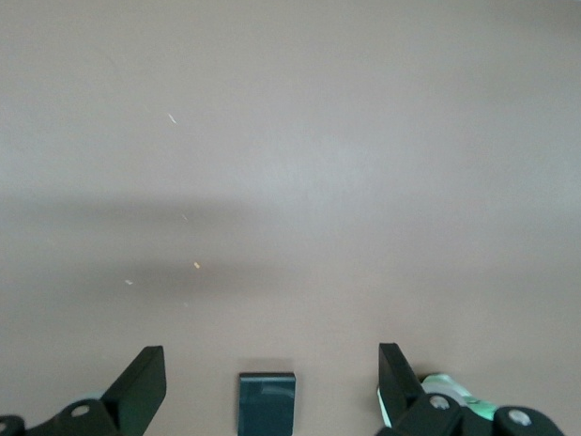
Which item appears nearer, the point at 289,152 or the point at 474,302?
the point at 289,152

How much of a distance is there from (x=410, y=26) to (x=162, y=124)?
1.054 ft

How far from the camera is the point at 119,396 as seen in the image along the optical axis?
4.50 inches

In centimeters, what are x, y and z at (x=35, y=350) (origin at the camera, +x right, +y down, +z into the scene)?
(-30.0, 15.5, 42.8)

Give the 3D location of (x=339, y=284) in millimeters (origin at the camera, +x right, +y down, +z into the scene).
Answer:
(62, 84, 462)

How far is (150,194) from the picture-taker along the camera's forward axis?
426 mm

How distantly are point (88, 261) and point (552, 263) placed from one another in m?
0.60

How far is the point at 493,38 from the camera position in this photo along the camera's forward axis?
1.488ft

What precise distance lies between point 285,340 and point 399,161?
0.27m

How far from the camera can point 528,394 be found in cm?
50.9

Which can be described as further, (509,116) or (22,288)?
(509,116)

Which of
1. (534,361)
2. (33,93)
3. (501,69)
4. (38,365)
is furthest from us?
(534,361)

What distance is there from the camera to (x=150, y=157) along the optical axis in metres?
0.42

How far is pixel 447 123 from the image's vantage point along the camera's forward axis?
0.46 metres

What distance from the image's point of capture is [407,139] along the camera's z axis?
1.489 ft

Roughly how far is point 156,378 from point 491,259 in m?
0.47

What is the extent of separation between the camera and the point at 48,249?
0.42m

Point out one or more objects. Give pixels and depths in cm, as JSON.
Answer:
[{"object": "phone", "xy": [267, 403], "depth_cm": 45.0}]
